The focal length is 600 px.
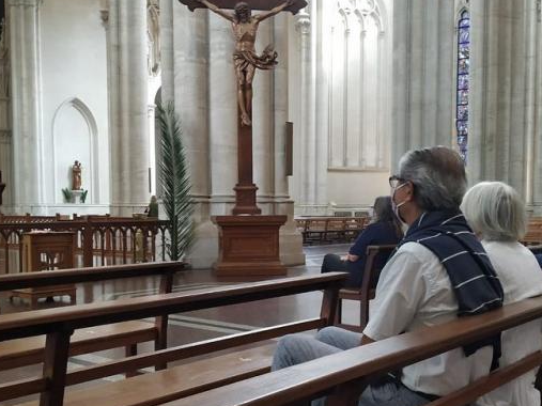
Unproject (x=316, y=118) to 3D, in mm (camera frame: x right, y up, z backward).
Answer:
(2099, 3885, -27555)

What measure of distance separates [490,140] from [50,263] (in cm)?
1036

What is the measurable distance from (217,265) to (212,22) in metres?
4.28

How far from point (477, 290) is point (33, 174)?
23817mm

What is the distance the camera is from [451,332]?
1.85 m

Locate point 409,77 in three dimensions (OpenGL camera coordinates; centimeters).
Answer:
(334, 302, -1450)

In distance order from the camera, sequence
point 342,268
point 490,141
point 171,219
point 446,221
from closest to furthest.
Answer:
1. point 446,221
2. point 342,268
3. point 171,219
4. point 490,141

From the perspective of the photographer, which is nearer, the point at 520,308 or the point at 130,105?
the point at 520,308

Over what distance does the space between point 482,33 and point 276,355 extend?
13.2 m

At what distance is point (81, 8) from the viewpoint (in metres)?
24.9

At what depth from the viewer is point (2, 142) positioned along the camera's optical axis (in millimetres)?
25256

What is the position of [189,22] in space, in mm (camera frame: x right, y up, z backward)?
(-1448, 3209, -10704)

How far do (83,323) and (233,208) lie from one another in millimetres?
7617

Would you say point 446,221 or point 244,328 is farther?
point 244,328

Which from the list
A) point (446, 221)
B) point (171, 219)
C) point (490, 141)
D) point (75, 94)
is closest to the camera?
point (446, 221)

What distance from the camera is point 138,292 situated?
8003mm

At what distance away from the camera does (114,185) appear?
59.8ft

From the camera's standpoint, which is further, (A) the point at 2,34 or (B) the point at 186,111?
(A) the point at 2,34

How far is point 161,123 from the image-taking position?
34.3 ft

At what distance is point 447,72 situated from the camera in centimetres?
1425

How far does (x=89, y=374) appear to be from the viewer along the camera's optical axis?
260 centimetres

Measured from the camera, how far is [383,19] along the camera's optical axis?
3187 cm

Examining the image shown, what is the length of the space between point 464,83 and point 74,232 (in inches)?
1023
